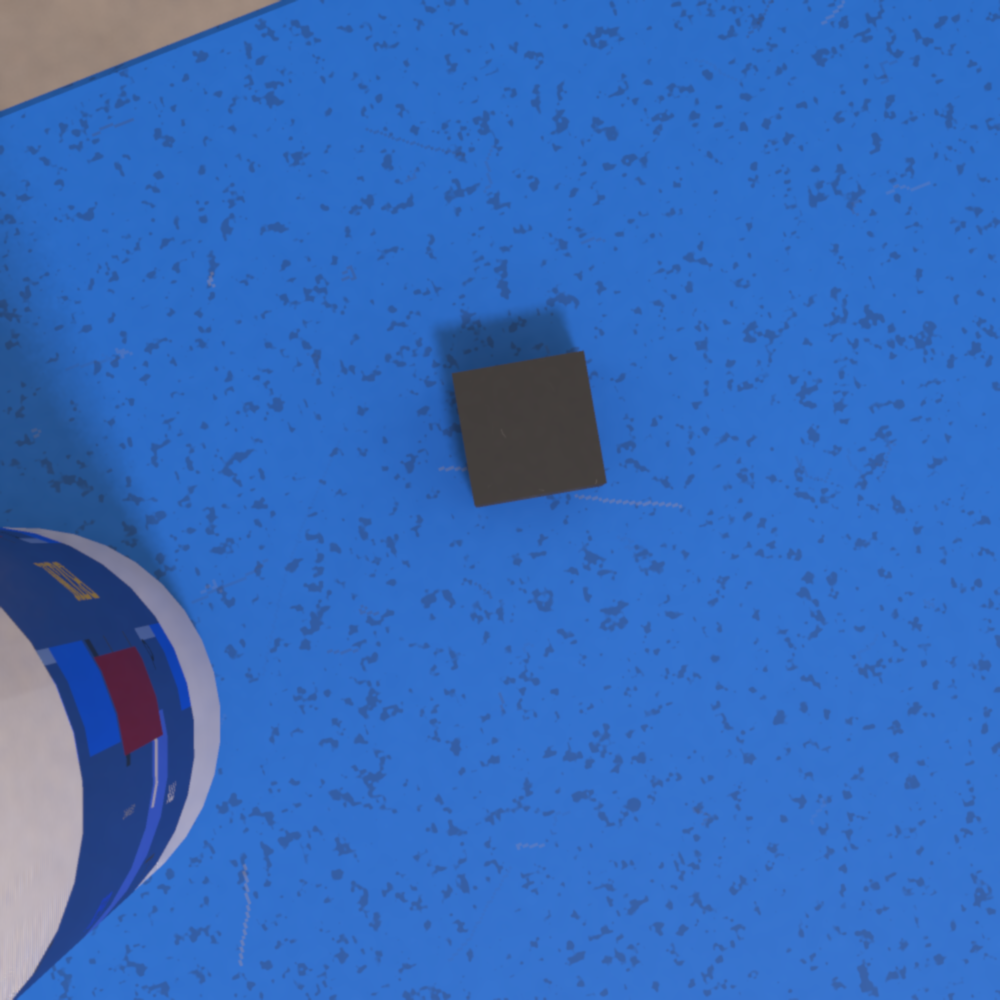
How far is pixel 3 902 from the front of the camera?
28.1 centimetres

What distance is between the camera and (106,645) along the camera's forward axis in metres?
0.383

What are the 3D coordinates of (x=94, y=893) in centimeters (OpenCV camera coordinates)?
(-6.7, 6.5, 35.6)

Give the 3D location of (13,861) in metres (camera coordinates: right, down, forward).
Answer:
(-0.064, 0.047, 0.285)

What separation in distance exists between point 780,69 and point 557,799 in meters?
0.171

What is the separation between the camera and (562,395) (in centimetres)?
45.8

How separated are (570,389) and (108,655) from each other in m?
0.125

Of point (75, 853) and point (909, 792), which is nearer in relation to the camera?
point (75, 853)

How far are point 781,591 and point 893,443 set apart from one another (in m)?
0.042

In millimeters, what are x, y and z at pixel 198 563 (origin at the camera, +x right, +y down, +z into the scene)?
(-67, 14, 486)

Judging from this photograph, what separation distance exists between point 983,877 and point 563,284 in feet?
0.531

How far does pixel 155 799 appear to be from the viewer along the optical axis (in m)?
0.400

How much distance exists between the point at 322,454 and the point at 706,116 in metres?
0.115

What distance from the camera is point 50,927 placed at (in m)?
0.322

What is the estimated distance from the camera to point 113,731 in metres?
0.361

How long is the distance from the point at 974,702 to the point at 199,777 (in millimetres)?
172

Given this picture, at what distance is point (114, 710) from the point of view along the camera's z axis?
366mm

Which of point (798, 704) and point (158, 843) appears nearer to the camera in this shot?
point (158, 843)

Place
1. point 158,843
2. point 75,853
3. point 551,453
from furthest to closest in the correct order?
1. point 551,453
2. point 158,843
3. point 75,853

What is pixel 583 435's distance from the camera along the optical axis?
458 mm

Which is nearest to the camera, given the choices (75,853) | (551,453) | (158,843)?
(75,853)

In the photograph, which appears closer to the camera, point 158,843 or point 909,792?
point 158,843

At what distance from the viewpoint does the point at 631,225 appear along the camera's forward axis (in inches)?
19.18
